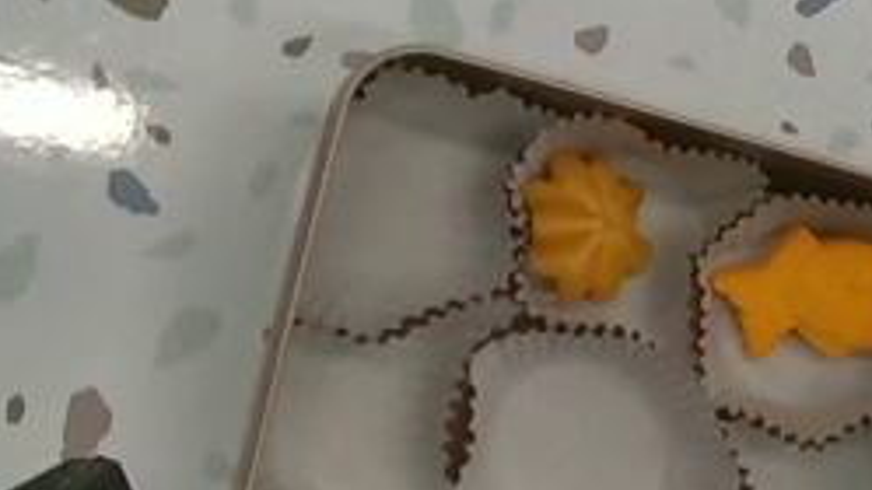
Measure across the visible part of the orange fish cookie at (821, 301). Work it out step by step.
Actual size ≈ 3.4 cm
Endpoints: (821, 236), (821, 351)
Size in the image = 351 - 236 = 115 px
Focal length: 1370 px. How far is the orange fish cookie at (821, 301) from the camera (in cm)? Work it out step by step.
Distance = focal length * actual size / size in the image = 1370 * 3.4 / 115 = 40.5 cm
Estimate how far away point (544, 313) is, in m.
0.381
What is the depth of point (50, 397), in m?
0.356
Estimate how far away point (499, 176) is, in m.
0.383
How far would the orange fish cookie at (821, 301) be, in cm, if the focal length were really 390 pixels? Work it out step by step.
Distance = focal length * actual size / size in the image = 390 * 3.4 / 115 = 11.5 cm
